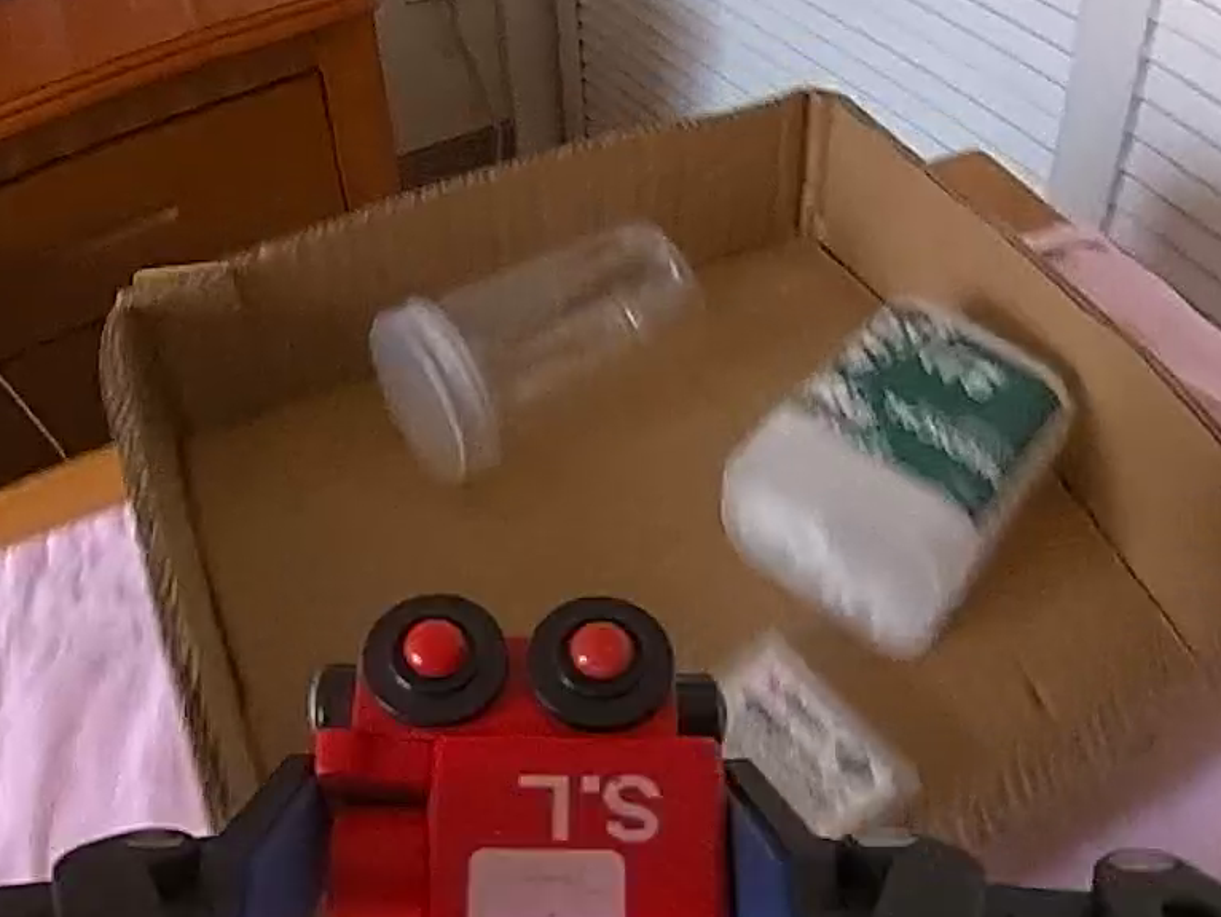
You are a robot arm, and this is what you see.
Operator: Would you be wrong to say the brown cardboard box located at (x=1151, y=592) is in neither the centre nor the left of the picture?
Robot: No
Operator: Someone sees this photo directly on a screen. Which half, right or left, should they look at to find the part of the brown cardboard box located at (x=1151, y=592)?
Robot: Right
